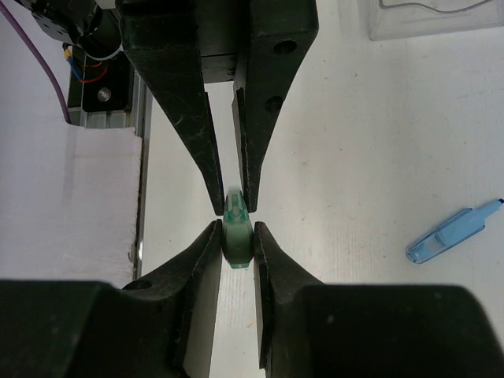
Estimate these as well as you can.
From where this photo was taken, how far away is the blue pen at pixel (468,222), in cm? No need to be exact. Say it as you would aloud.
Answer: Thirty-three centimetres
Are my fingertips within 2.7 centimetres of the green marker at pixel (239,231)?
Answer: Yes
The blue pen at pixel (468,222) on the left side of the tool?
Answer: No
